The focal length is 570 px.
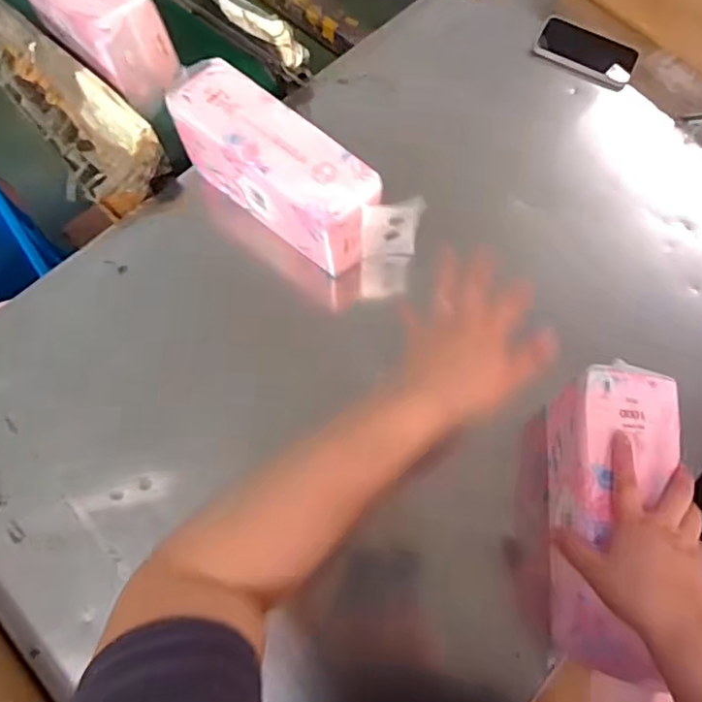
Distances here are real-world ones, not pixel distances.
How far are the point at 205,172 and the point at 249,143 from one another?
14.3 cm

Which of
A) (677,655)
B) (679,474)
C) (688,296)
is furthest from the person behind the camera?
(688,296)

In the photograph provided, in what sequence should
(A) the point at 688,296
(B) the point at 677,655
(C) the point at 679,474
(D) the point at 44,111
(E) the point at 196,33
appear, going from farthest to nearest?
(E) the point at 196,33 > (D) the point at 44,111 > (A) the point at 688,296 > (C) the point at 679,474 > (B) the point at 677,655

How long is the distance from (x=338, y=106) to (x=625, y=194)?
426mm

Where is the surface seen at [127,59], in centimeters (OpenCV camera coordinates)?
(-27.9, -36.7, 70.3)

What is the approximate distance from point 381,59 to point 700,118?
1.545 ft

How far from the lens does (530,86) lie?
80.5 centimetres

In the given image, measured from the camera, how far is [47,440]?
669 millimetres

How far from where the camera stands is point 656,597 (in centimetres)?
44.1

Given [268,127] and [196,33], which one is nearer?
[268,127]

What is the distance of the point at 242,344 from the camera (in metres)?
0.74

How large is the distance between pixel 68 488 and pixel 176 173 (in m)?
0.41

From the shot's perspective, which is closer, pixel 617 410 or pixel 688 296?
pixel 617 410

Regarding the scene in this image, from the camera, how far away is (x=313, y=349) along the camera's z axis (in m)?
0.76

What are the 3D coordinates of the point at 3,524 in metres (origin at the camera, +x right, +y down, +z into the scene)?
(-0.369, 0.181, 0.642)

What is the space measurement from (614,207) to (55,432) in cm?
76.0

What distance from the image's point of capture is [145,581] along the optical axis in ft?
1.28

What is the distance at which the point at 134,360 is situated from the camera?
67.6 cm

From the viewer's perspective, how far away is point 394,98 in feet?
2.57

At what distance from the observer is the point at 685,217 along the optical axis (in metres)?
0.76

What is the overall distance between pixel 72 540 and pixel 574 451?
1.724 ft

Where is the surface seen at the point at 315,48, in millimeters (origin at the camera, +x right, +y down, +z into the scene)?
(-112, -976, 1775)

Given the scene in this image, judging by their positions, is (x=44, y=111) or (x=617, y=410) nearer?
(x=617, y=410)
